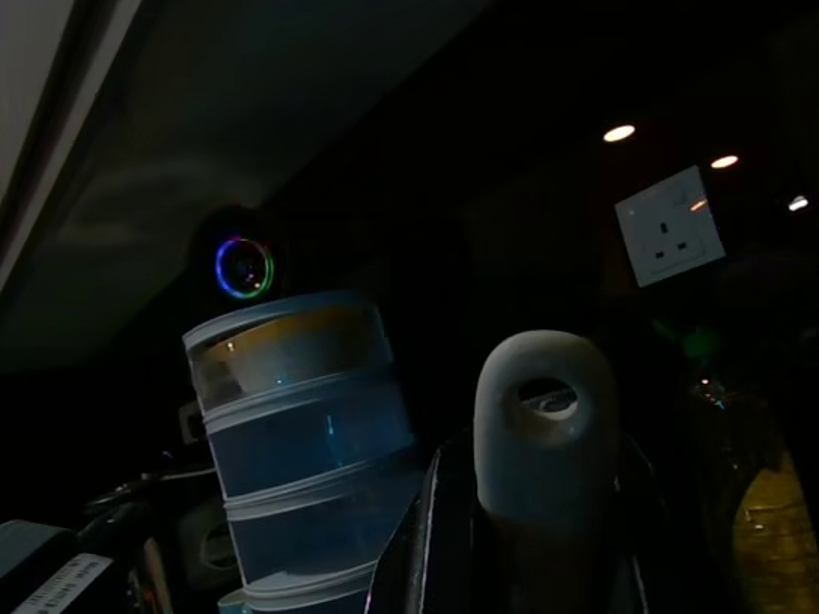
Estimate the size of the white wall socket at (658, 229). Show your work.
Actual size ≈ 8.4 cm
Edge pixels: (623, 241), (710, 212)
Size in the image = √((710 - 623)² + (241 - 212)²) = 92 px
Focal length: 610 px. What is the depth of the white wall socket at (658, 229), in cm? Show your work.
Distance from the camera = focal length · actual size / size in the image = 610 · 8.4 / 92 = 55.7 cm
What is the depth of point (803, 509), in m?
0.419
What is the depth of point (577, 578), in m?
0.079
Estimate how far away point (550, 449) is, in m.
0.073
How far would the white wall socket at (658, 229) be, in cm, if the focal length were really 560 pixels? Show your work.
Distance from the camera = focal length · actual size / size in the image = 560 · 8.4 / 92 = 51.1 cm
